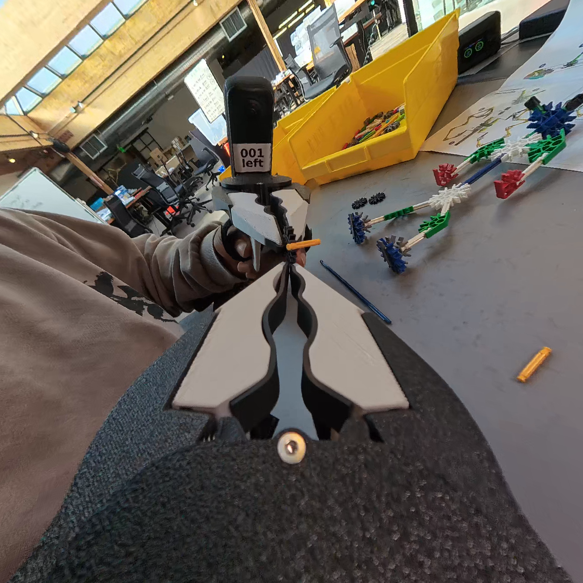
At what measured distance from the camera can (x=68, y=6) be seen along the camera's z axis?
3.306 m

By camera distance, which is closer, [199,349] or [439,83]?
[199,349]

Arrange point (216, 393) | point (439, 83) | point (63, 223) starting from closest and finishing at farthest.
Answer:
point (216, 393) → point (63, 223) → point (439, 83)

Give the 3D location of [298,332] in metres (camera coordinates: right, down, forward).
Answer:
(0.008, 0.044, 0.259)

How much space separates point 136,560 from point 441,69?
22.85 inches

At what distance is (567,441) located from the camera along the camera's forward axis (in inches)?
4.61

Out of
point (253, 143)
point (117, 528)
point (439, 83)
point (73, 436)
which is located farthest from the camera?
point (439, 83)

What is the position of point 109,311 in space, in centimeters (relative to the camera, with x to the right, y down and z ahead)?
(-18.9, 2.1, 25.4)

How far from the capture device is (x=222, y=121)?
8.298 ft

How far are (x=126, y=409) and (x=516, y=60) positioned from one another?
0.672 meters

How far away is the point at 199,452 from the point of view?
0.051 metres

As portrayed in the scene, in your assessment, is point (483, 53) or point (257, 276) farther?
point (483, 53)

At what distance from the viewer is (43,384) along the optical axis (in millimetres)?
188

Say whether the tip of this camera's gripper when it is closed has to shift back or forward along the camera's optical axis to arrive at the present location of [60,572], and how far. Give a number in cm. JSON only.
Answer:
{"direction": "back", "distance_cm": 11.5}

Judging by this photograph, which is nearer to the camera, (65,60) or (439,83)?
(439,83)

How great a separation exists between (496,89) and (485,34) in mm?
179

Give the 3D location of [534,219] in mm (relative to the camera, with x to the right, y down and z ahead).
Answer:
(199, -59, 201)

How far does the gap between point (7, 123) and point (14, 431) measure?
7951 mm

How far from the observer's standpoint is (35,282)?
0.786 ft

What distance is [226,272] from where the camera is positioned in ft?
1.077

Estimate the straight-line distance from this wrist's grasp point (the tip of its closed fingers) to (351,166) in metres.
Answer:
0.333

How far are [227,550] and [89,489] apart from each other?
0.032 metres

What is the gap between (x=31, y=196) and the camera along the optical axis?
238.0cm

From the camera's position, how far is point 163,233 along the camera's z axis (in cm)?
474.7

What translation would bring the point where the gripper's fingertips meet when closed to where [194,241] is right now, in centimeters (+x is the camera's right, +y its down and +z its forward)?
(-14.4, -5.9, 21.1)

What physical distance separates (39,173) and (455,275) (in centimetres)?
347.4

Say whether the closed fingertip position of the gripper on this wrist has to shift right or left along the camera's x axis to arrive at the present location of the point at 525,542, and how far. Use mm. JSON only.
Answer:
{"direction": "right", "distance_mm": 41}
